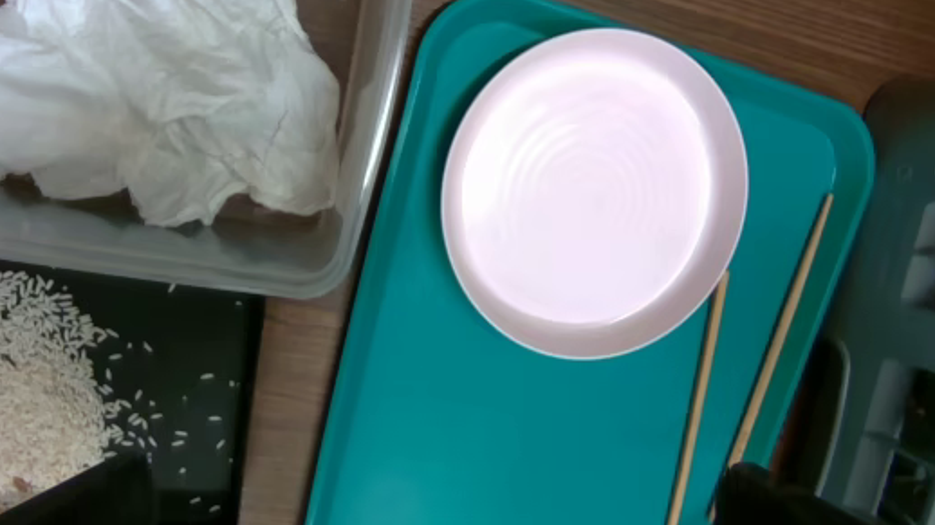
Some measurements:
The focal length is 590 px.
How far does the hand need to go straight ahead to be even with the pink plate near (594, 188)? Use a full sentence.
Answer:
Only counting the approach direction, the pink plate near (594, 188) is forward of the fingertip plane by 0.263 m.
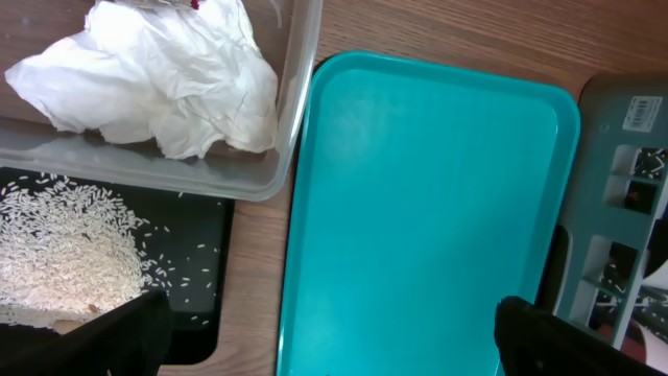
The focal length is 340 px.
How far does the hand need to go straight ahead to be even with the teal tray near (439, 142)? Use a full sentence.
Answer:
Only counting the approach direction, the teal tray near (439, 142) is forward of the fingertip plane by 0.270 m.
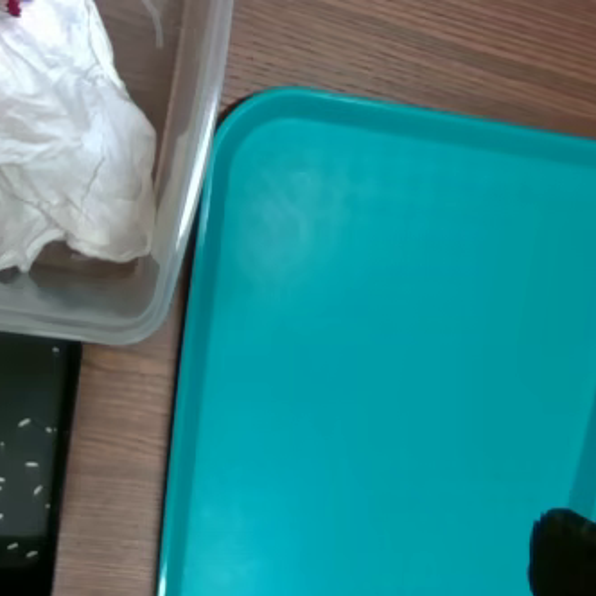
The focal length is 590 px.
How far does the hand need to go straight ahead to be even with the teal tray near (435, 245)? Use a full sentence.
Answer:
Only counting the approach direction, the teal tray near (435, 245) is forward of the fingertip plane by 0.270 m.
